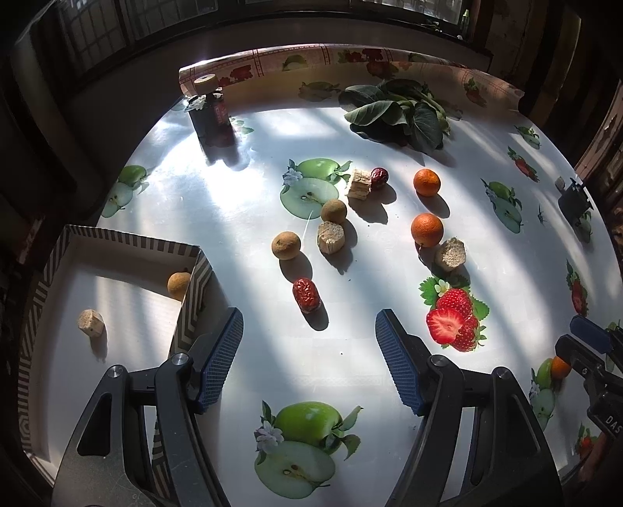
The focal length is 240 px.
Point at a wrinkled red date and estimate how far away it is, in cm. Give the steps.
Pixel: (303, 289)
Edges: (299, 278), (313, 310)
Size in the image = √((313 - 299)² + (310 - 278)²) = 35 px
Actual size ≈ 2.7 cm
Depth = focal length · actual size / size in the image = 240 · 2.7 / 35 = 18.5 cm
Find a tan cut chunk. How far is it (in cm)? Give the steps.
Pixel: (331, 240)
Edges: (331, 222), (331, 254)
Size in the image = 254 - 222 = 32 px
Actual size ≈ 2.8 cm
Depth = focal length · actual size / size in the image = 240 · 2.8 / 32 = 21.0 cm
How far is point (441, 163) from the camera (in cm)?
27.5
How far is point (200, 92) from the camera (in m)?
0.256
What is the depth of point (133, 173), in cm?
26.5
